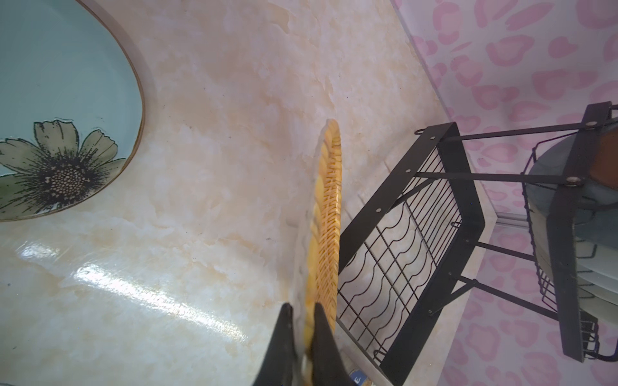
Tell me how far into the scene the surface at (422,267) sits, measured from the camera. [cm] Roughly 48.8 centimetres from the viewpoint.
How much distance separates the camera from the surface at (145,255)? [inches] It's about 9.7 inches away.
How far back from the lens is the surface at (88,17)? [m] Maybe 0.195 metres.
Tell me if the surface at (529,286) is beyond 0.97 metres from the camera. no
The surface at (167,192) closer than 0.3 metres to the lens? yes
